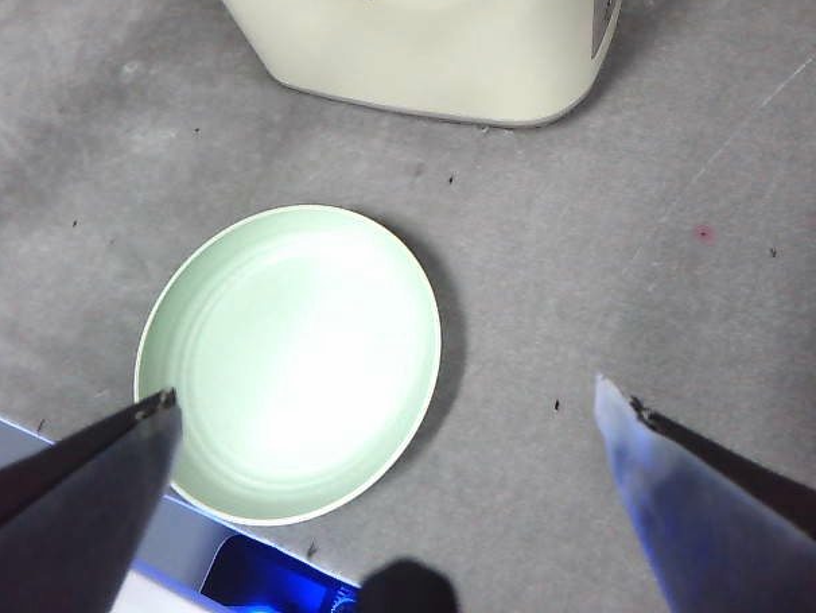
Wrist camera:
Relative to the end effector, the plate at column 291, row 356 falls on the left.
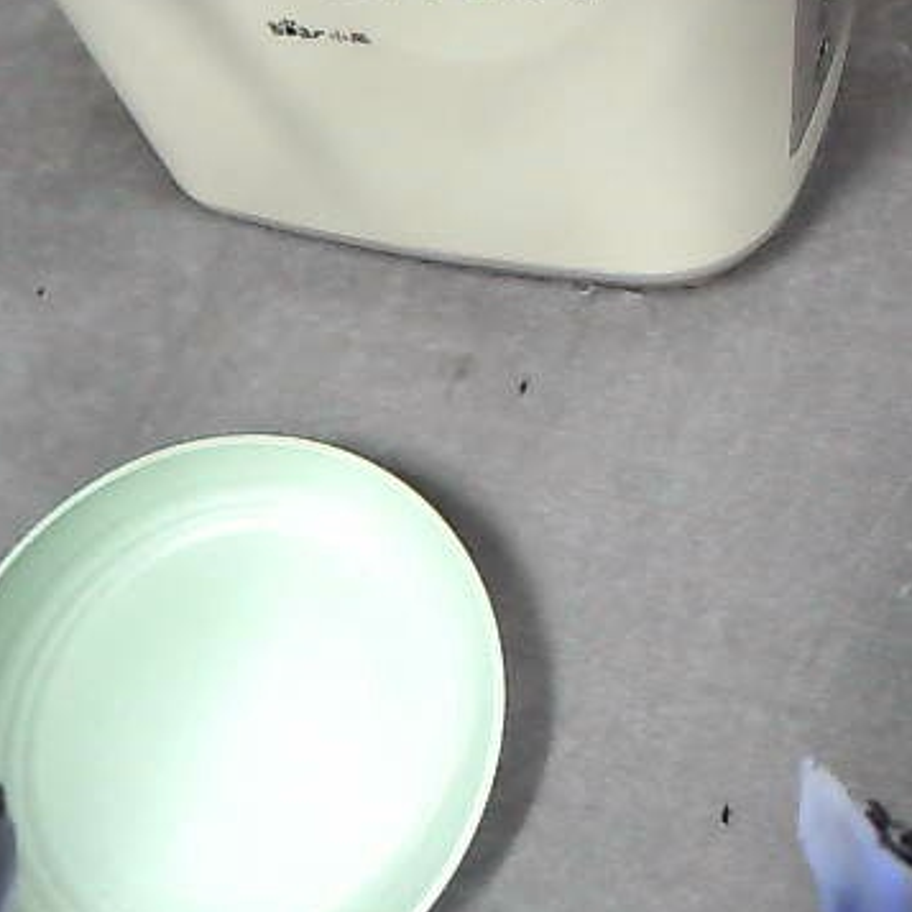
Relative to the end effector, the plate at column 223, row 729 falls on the left.
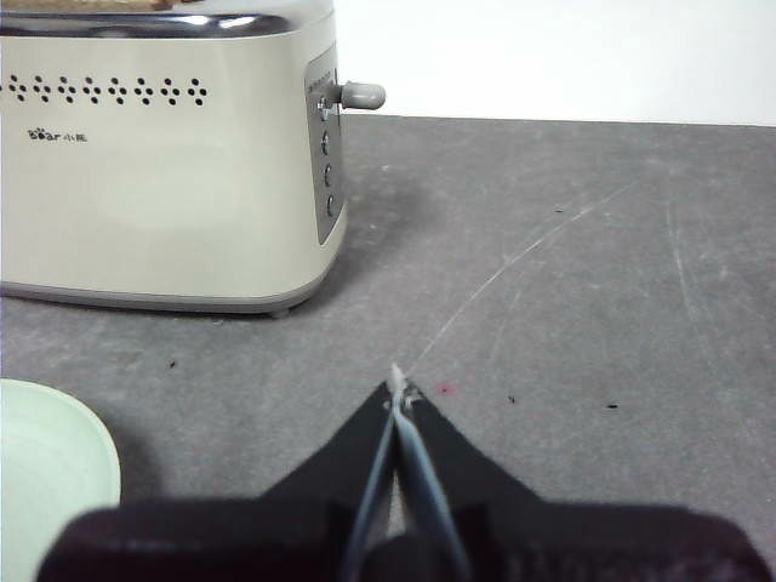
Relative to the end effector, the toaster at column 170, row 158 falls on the left.
